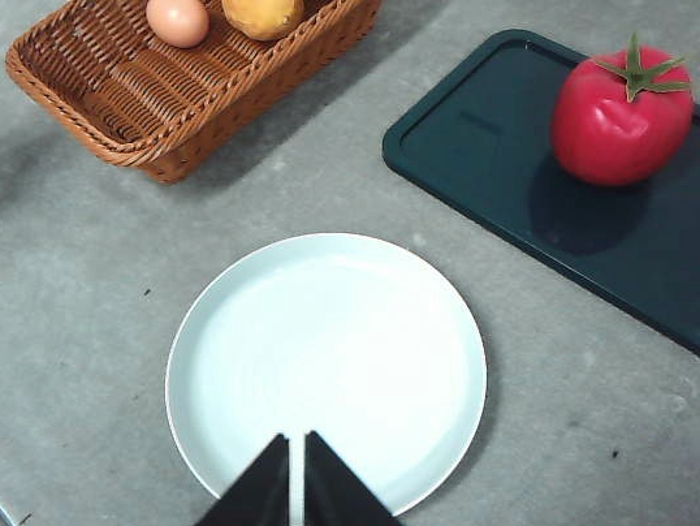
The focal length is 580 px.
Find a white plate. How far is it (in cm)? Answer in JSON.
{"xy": [325, 366], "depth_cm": 35.7}
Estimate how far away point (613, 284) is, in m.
0.349
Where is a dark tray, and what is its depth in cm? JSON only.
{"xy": [479, 145], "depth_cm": 41.7}
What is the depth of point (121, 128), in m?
0.477
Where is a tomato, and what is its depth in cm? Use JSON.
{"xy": [621, 116], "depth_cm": 33.1}
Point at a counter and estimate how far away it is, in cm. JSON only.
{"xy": [38, 327], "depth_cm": 41.0}
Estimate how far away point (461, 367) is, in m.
0.339
